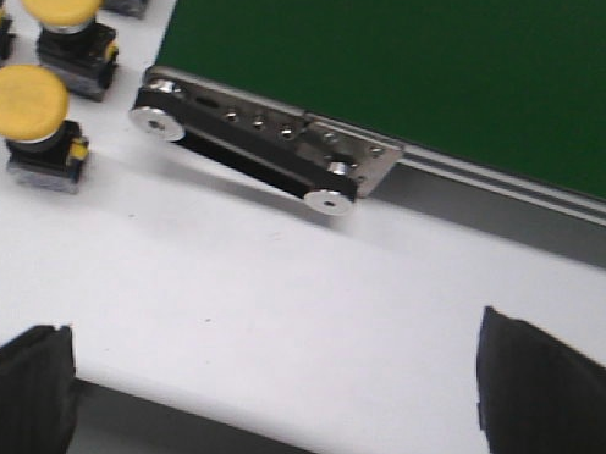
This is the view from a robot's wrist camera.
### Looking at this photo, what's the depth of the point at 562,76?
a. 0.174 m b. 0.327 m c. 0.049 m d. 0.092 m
b.

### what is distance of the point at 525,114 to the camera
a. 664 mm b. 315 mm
b.

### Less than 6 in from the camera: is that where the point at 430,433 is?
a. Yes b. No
b.

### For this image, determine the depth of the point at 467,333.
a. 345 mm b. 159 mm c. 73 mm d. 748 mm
a.

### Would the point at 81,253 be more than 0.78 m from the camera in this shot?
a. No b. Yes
a.

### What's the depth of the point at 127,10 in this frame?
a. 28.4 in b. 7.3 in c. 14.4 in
c.

